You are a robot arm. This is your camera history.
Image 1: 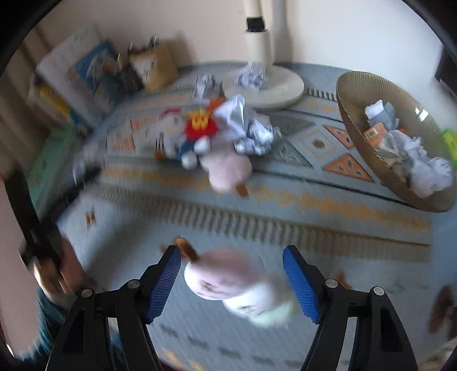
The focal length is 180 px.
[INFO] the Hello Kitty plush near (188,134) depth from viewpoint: 19.7 centimetres
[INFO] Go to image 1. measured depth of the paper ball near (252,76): 24.3 centimetres
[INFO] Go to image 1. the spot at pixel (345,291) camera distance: 6.3 centimetres
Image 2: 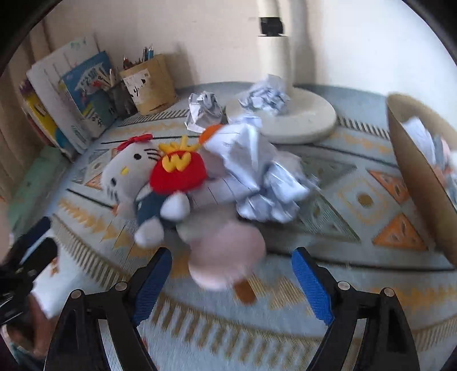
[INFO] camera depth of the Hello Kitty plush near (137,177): 10.6 centimetres
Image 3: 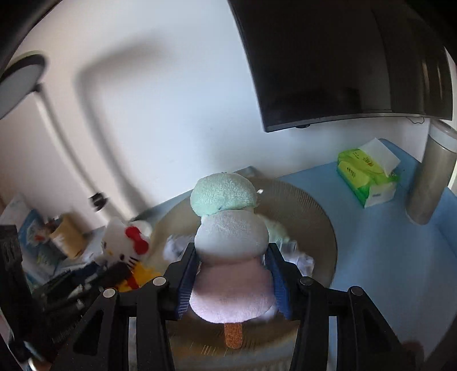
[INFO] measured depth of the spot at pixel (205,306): 8.9 centimetres
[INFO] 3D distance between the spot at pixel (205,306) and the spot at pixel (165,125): 31.9 centimetres
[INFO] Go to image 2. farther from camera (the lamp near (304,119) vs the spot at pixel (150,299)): the lamp near (304,119)
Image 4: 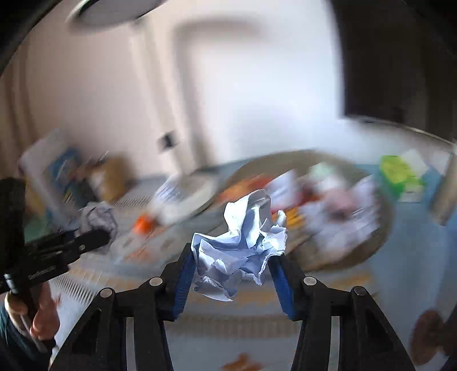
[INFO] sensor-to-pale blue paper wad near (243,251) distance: 10.2 centimetres
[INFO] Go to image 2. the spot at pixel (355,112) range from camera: 20.6 centimetres
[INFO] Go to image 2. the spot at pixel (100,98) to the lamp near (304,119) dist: 40.3 centimetres
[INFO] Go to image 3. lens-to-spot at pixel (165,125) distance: 30.3 centimetres
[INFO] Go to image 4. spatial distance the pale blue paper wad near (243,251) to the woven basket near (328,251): 16.6 centimetres
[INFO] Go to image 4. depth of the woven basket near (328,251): 20.3 centimetres
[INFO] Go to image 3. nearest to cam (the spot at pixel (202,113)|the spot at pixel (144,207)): the spot at pixel (202,113)
